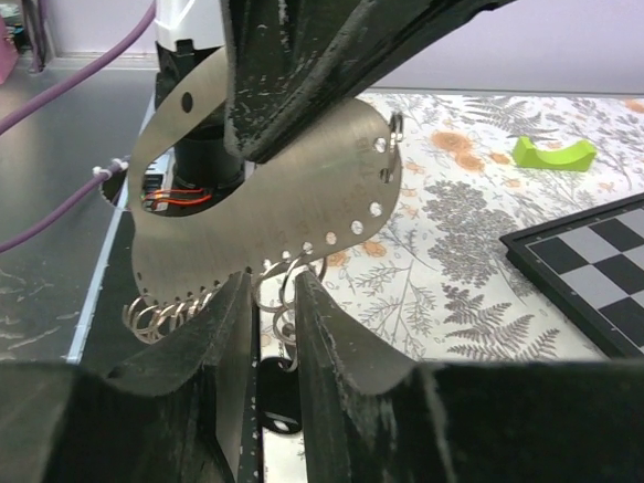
What's the horizontal offset of the thin silvery metal plate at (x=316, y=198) from the tool tip in this view, in centimetres?
Right: 1.4 centimeters.
Along the tool's pointing axis, how far past the tip is the thin silvery metal plate, in centimetres?
1.7 centimeters.
